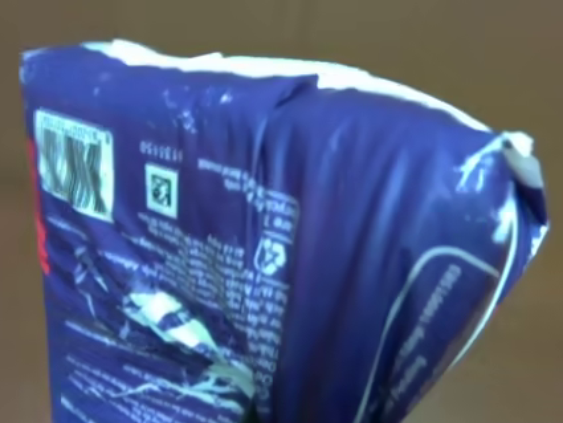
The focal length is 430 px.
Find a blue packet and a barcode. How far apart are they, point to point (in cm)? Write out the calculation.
Blue packet: at (233, 302), depth ~ 8.7 cm
Barcode: at (74, 145), depth ~ 9.6 cm
Gap in the image plane ~ 5.1 cm
Depth gap = 9.6 - 8.7 = 0.9 cm
Total distance = sqrt(gap in the image plane**2 + depth gap**2) = sqrt(5.1**2 + 0.9**2) = 5.2 cm
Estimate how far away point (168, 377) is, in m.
0.11
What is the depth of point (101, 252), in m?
0.11
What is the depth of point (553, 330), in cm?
49.3
